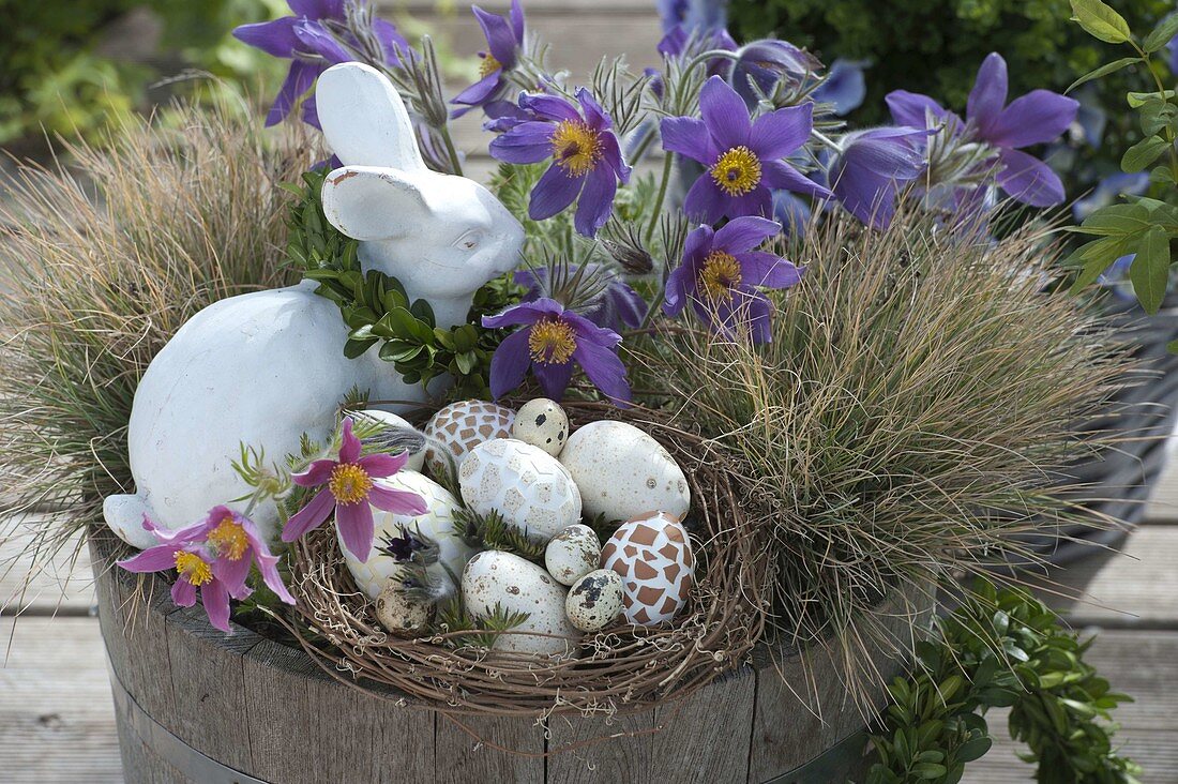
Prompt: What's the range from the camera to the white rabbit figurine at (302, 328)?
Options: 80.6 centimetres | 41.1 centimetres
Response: 80.6 centimetres

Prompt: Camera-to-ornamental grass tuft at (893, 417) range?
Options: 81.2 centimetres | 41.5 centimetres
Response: 81.2 centimetres

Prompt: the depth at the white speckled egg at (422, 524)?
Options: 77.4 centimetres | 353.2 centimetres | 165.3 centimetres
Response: 77.4 centimetres

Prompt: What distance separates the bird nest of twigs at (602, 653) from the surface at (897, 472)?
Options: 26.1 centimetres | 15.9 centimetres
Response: 15.9 centimetres

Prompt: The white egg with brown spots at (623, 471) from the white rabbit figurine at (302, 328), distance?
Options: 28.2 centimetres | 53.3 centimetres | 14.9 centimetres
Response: 14.9 centimetres

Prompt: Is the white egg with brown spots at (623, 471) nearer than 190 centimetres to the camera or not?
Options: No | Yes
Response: Yes

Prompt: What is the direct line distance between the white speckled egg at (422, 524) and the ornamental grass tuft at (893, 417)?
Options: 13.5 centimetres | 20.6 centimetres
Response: 20.6 centimetres

